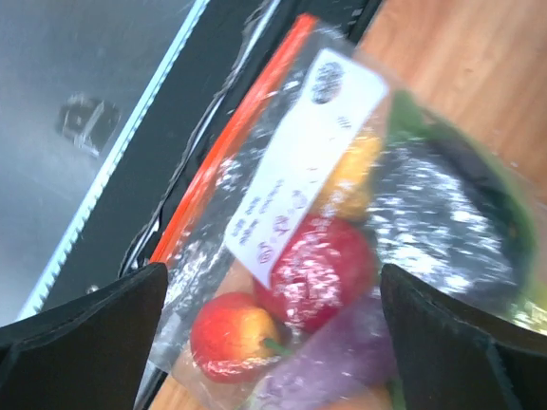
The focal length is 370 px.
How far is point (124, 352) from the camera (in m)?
0.113
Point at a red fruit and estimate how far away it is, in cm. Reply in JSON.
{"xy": [323, 270], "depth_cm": 19.4}
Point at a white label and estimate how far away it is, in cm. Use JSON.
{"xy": [342, 92], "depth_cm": 21.6}
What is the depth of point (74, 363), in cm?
8.6
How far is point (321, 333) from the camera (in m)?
0.196
